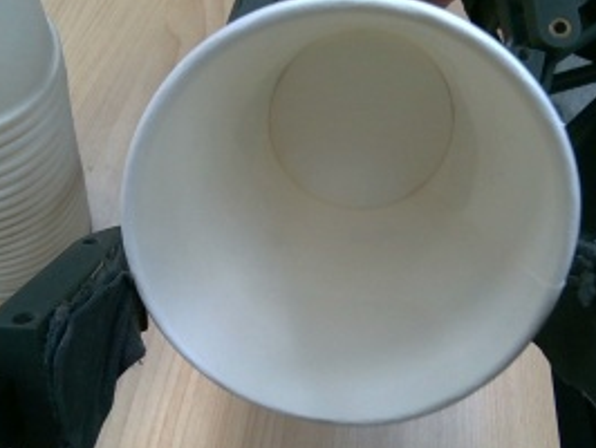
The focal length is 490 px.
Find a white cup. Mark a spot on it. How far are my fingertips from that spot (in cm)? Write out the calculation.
Where the fingertips would meet: at (333, 272), depth ≈ 11.2 cm
White cup: at (350, 218), depth ≈ 12.3 cm
Forward = object depth - fingertip depth = 12.3 - 11.2 = 1.1 cm
Right of the fingertips ≈ 0.6 cm
Down from the fingertips ≈ -1.3 cm
Distance = √(forward² + right² + down²) = √(1.1² + 0.6² + (-1.3)²) = 1.8 cm
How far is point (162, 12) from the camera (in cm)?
31.5
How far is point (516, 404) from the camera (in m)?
0.237
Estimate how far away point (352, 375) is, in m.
0.091
